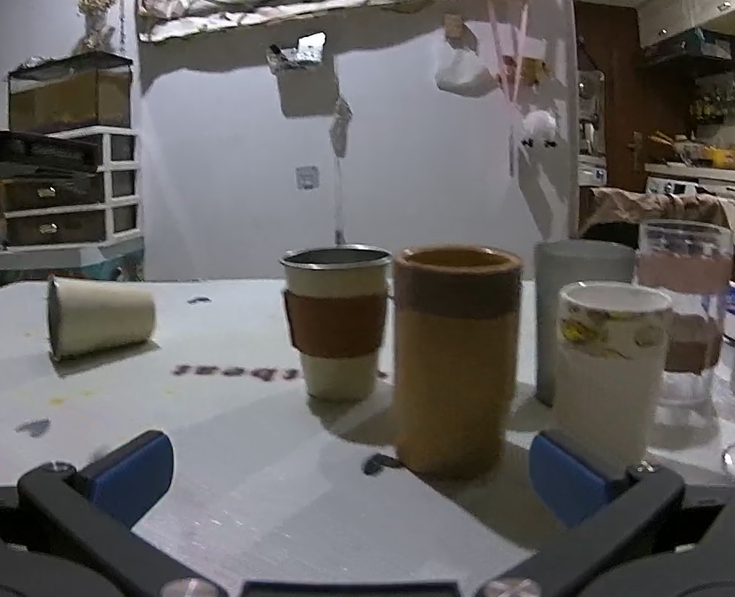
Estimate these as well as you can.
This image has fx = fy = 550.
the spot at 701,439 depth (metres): 0.304
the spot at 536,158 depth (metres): 1.255
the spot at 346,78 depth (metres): 1.253
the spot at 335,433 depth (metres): 0.346
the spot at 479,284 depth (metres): 0.263
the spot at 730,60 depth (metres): 2.279
